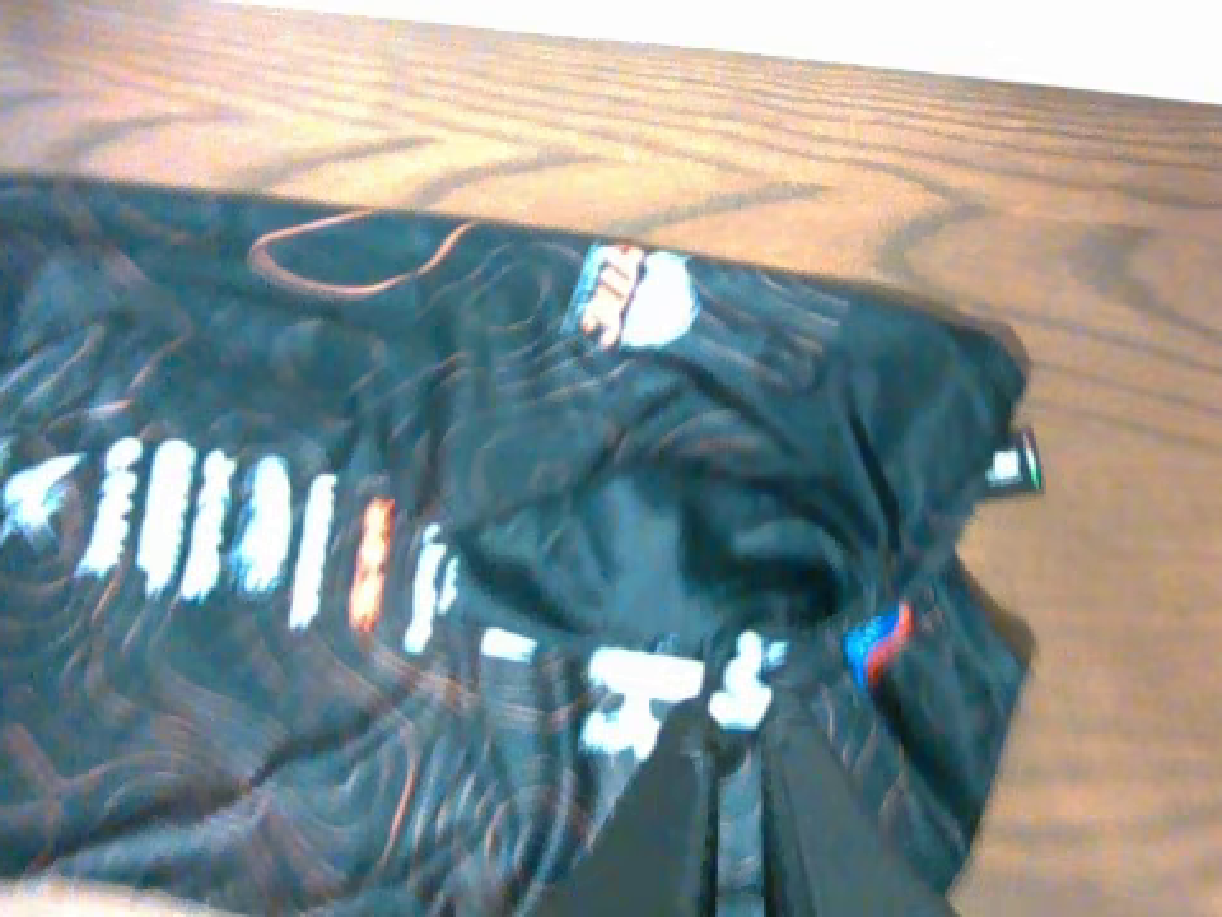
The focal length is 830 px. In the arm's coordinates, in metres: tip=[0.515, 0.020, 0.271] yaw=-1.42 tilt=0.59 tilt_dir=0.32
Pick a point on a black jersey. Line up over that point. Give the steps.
Black jersey: at (421, 495)
Going straight down, the gripper lands at: (803, 628)
Offset right in the image: about -0.184 m
Offset up in the image: about 0.059 m
Image right, in the arm's axes = (cos(yaw), sin(yaw)) = (cos(-1.42), sin(-1.42)) = (0.150, -0.989)
Image up, in the arm's axes = (-sin(yaw), cos(yaw)) = (0.989, 0.150)
Move = offset right * image right + offset up * image up = -0.184 * (0.150, -0.989) + 0.059 * (0.989, 0.150) = (0.031, 0.191) m
New position = tip + move = (0.515, 0.020) + (0.031, 0.191) = (0.546, 0.211) m
Length of the move = sqrt(0.031^2 + 0.191^2) = 0.193 m
Lined up already (within 0.02 m)? 0.193 >= 0.02, so no
